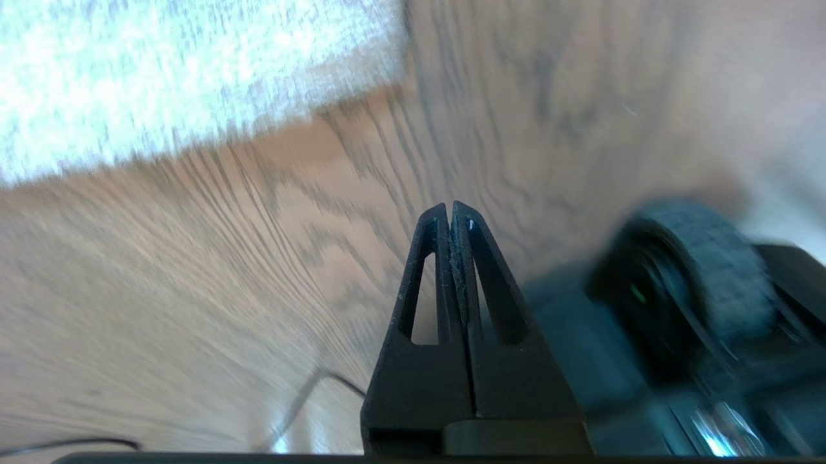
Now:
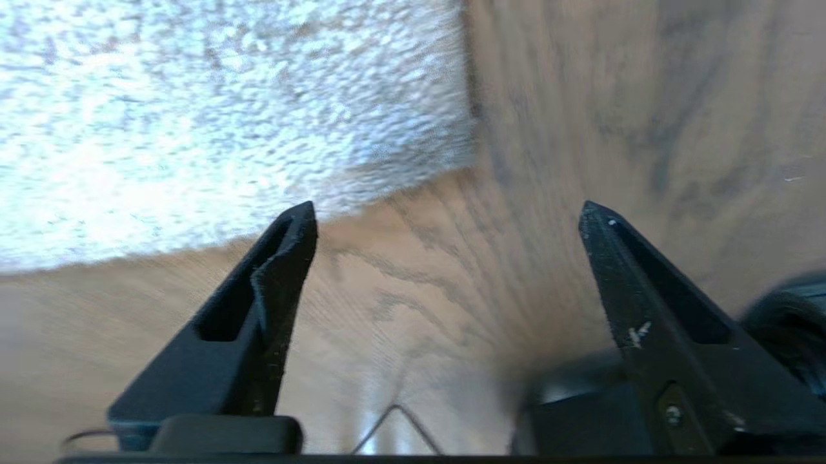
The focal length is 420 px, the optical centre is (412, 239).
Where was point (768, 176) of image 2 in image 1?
[615, 108]
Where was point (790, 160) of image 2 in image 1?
[628, 93]
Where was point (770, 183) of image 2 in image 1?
[617, 115]
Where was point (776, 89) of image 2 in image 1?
[615, 30]
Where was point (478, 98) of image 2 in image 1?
[412, 16]
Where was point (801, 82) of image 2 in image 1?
[629, 25]
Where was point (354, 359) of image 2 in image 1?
[283, 317]
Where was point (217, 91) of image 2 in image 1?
out of view
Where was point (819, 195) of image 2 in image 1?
[647, 127]
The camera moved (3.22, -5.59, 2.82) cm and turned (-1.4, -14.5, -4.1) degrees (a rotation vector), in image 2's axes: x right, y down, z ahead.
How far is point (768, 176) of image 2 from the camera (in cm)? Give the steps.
Same point in image 1: (615, 108)
Lens distortion: small
Corrected for the turn = (615, 108) rotated by (1.4, 14.5, 4.1) degrees = (783, 93)
Disparity in y = 93 - 176 = -83 px
Pixels from centre = 93 - 239 = -146 px
Depth = (focal length * move down - pixels from centre * move ahead) / disparity = (420 * (-5.59) - (-146) * 2.82) / (-83) = (-2347.8 - (-411.72)) / (-83) = -1936.08 / (-83) = 23.3 cm
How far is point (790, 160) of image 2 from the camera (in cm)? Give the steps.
Same point in image 1: (628, 93)
Lens distortion: small
Corrected for the turn = (628, 93) rotated by (1.4, 14.5, 4.1) degrees = (803, 75)
Disparity in y = 75 - 160 = -85 px
Pixels from centre = 75 - 239 = -164 px
Depth = (focal length * move down - pixels from centre * move ahead) / disparity = (420 * (-5.59) - (-164) * 2.82) / (-85) = (-2347.8 - (-462.48)) / (-85) = -1885.32 / (-85) = 22.2 cm
